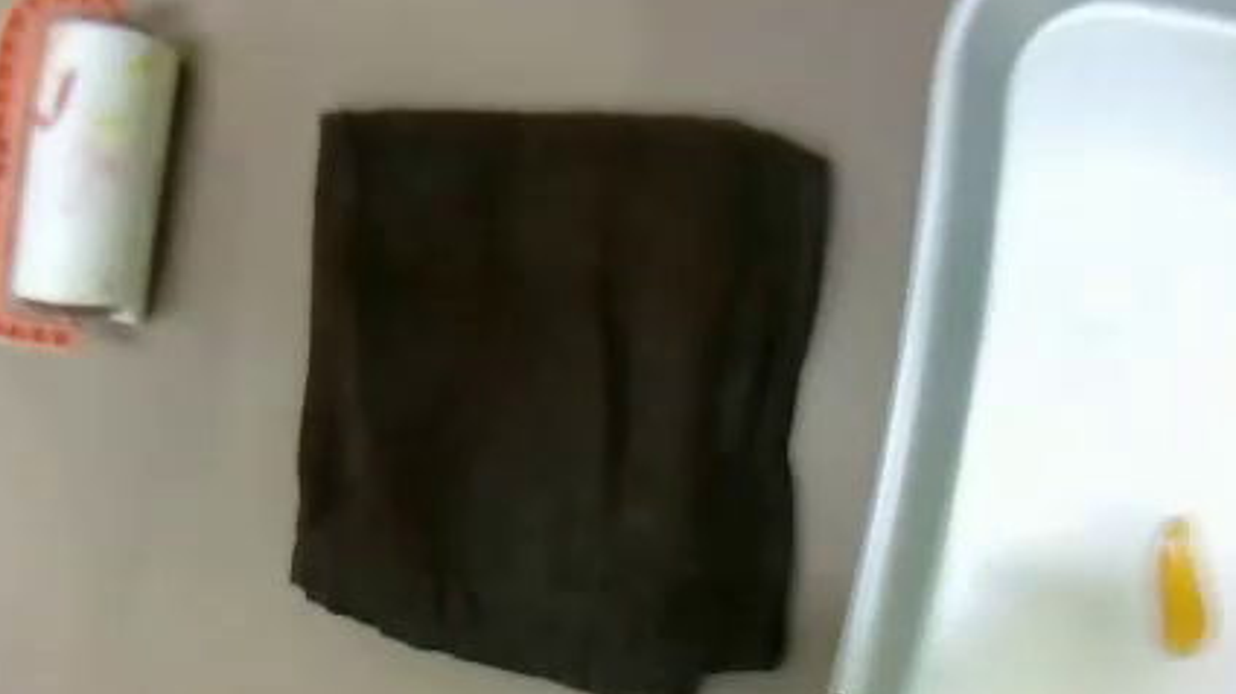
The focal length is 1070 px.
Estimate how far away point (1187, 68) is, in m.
0.22
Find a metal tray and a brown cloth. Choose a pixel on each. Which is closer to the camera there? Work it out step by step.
Metal tray: pixel (1161, 290), depth ≈ 22.9 cm
Brown cloth: pixel (566, 301), depth ≈ 30.9 cm
Compare the depths: 22.9 < 30.9
Closer: metal tray
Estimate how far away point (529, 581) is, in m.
0.32
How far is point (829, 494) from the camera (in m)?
0.28
